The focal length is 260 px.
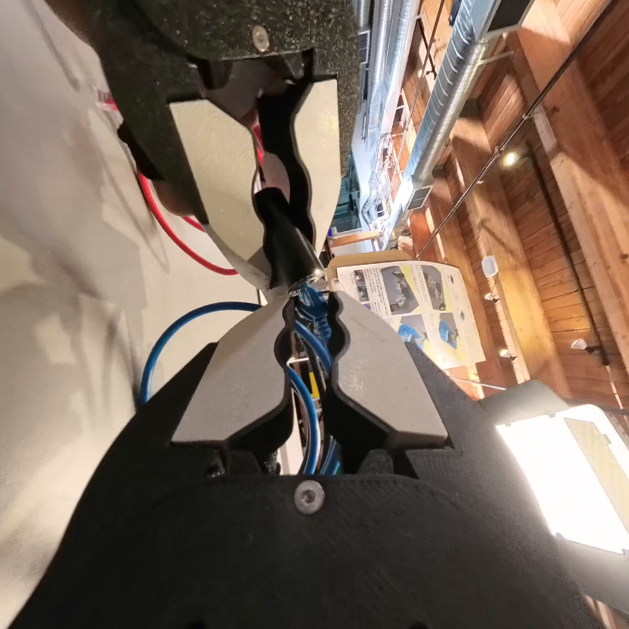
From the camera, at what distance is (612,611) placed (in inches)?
106.20

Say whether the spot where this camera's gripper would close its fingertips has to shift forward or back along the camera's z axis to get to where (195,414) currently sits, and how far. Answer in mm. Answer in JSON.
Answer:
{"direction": "back", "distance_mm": 75}

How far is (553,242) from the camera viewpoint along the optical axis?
2.856 metres

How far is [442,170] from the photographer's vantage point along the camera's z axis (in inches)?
192.33

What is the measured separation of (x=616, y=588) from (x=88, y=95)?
0.853m

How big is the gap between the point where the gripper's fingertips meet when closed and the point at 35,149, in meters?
0.172

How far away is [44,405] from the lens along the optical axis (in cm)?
12.6

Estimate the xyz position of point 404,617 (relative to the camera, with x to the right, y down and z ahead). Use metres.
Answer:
(0.013, 0.043, 0.037)

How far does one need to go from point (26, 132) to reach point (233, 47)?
141mm

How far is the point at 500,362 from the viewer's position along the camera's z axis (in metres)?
4.207

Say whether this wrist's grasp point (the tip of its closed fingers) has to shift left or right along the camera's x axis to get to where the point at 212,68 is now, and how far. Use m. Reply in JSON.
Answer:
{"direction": "left", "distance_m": 0.033}

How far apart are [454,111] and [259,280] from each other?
3966mm

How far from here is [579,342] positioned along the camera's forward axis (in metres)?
2.575

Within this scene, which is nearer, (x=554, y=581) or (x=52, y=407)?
(x=554, y=581)

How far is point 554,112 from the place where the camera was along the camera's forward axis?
2.211 meters

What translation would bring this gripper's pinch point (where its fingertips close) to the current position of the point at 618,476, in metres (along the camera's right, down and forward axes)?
(0.442, 0.244, 0.239)

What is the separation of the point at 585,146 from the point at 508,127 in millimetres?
1344

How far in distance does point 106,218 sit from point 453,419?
0.770ft

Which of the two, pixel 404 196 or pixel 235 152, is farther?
pixel 404 196

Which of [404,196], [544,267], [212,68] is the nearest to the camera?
[212,68]

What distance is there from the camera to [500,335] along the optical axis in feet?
13.455

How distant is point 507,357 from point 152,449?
189.04 inches

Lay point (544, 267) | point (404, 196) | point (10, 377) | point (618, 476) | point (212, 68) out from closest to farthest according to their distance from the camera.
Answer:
point (212, 68), point (10, 377), point (618, 476), point (544, 267), point (404, 196)

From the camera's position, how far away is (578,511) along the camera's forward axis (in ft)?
1.528

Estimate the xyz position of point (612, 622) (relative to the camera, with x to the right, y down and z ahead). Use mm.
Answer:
(3086, 3192, 2737)

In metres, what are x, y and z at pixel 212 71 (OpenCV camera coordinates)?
(-0.034, -0.081, 0.088)

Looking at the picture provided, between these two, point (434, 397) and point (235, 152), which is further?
point (235, 152)
